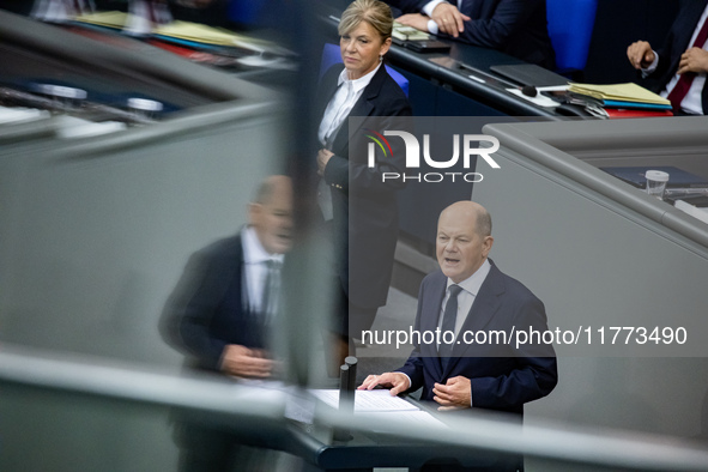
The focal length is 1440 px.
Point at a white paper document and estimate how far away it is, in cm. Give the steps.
Position in the image: (367, 400)
Edge pixels: (312, 392), (417, 407)
Size in pixels = sqrt((417 - 312)**2 + (407 - 392)**2) = 106 px
Real size ~ 35.8 cm
Distance from the camera = focal length * real size / size in pixels = 1440 * 35.8 / 106 = 486.3 cm
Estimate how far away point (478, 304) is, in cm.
541.3
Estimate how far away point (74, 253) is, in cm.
302.7
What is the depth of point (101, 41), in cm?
297.8
